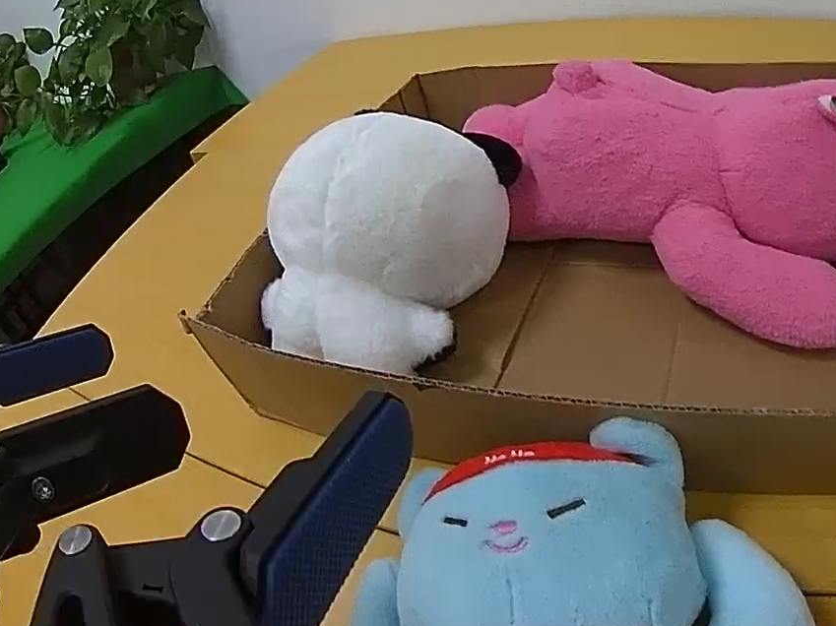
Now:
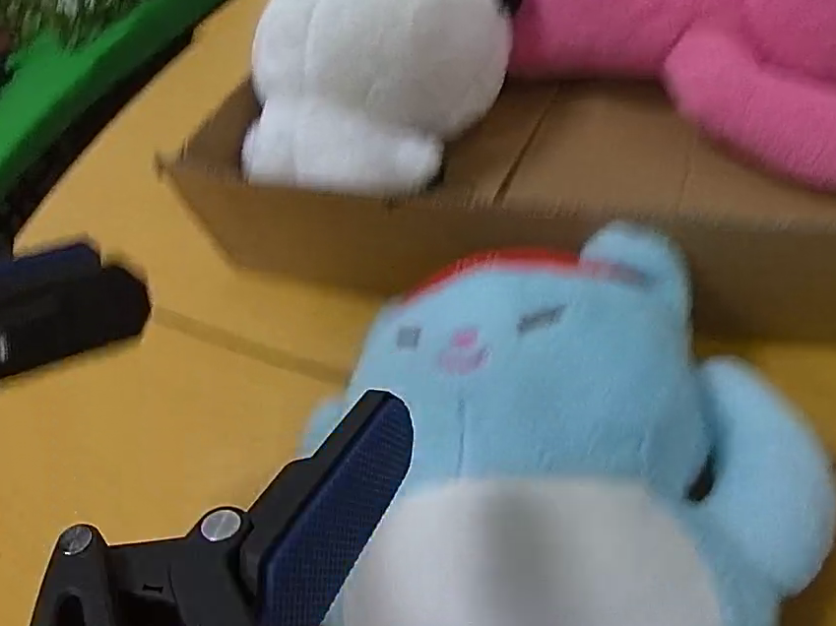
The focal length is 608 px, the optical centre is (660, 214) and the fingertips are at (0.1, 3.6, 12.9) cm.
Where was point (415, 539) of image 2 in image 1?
out of view
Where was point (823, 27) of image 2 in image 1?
[795, 203]
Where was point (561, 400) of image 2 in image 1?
[588, 572]
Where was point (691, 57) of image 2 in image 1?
[677, 230]
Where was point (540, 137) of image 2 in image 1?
[539, 300]
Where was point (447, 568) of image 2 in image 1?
out of view
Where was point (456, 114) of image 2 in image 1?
[462, 285]
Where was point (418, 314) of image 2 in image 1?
[462, 504]
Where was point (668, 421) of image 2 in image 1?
[672, 582]
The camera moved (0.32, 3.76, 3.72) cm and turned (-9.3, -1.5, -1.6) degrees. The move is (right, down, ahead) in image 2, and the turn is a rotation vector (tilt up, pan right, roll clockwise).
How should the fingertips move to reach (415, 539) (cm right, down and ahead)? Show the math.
In image 1: out of view, so can't triangulate
Estimated depth ≈ 12.2 cm
Right of the camera ≈ -5.9 cm
Down from the camera ≈ 7.8 cm
From the fingertips = (right, down, depth) - fingertips = (-5.9, 7.8, 12.2) - (0.1, 3.6, 12.9) = (-6.0, 4.2, -0.7) cm
Would closing now pinch that exact spot? no
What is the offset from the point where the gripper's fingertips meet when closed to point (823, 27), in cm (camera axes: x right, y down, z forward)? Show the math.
In image 1: (795, 203)
Lens distortion: too large to triangulate
Estimated depth ≈ 30.3 cm
Right of the camera ≈ 8.6 cm
Down from the camera ≈ -9.9 cm
From the fingertips = (right, down, depth) - fingertips = (8.6, -9.9, 30.3) - (0.1, 3.6, 12.9) = (8.5, -13.5, 17.4) cm
Would closing now pinch that exact spot? no
